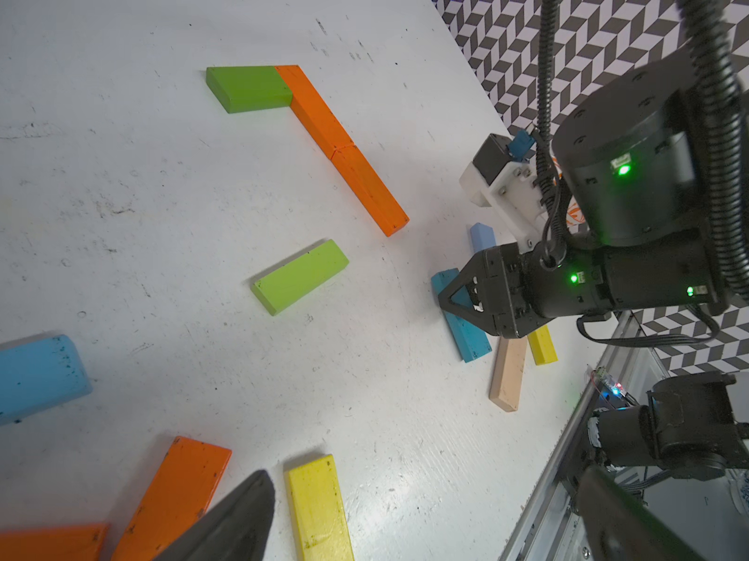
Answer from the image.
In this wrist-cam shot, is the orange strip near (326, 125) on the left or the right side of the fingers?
My answer: left.

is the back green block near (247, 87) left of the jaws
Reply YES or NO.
YES.

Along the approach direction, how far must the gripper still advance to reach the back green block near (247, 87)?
Close to 25.5 cm.

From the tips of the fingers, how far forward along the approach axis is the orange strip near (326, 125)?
Roughly 28.3 cm ahead of the tips.

